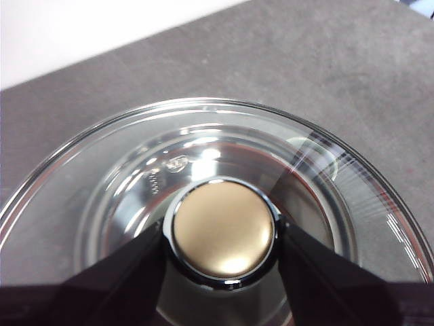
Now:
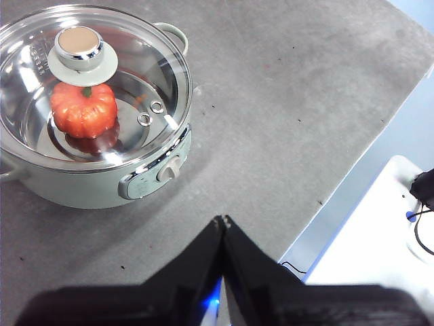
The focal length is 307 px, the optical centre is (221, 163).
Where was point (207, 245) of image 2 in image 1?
on the gripper
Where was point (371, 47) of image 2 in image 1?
out of view
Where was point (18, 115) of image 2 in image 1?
hidden
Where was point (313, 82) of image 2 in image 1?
out of view
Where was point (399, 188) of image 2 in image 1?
out of view
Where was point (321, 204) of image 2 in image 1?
out of view
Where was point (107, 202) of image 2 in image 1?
out of view
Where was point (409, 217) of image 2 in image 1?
out of view
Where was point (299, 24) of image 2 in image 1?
out of view
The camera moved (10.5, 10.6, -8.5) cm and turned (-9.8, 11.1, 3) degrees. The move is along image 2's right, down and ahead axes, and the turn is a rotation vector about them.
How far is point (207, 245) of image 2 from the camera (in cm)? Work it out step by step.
Same point in image 1: it moves with the camera, so can't triangulate
Depth: about 10.0 cm
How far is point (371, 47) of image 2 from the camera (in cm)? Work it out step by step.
Same point in image 1: out of view, so can't triangulate
Depth: about 70.8 cm
